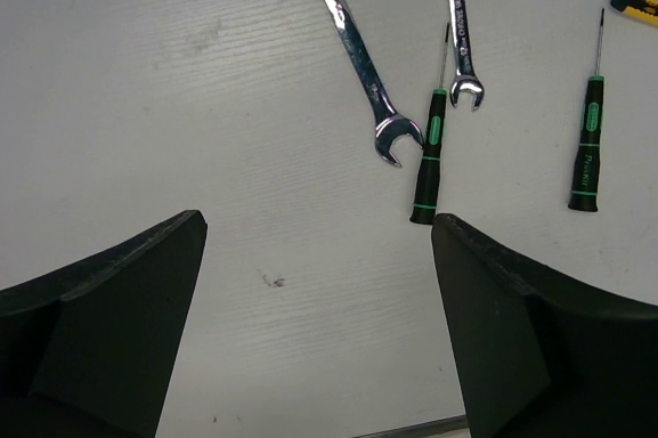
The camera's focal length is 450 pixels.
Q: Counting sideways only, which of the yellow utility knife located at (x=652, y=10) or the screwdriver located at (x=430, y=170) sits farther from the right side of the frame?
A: the screwdriver
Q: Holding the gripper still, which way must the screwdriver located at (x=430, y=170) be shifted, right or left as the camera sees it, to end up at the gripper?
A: left
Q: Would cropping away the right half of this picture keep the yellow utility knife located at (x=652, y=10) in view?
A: no
